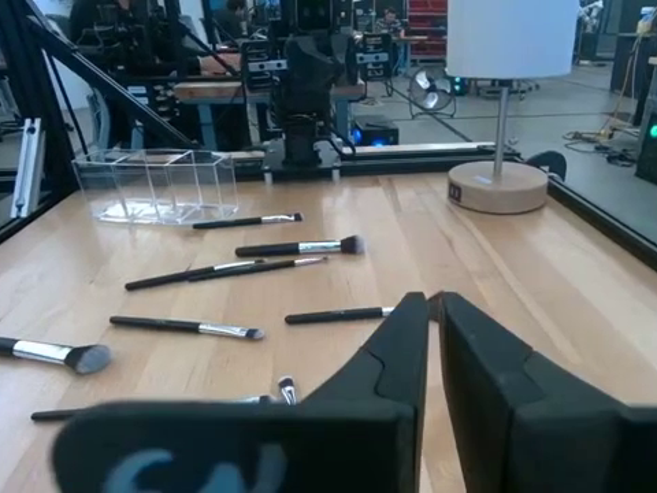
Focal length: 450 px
If the gripper's shell got scuffed by the silver ferrule @ 51,354, which side, right or left in the camera's view, would the scuff least likely be on?
=> right
Where should a text box go to avoid covering the silver ferrule @ 51,354, right or left?
=> right
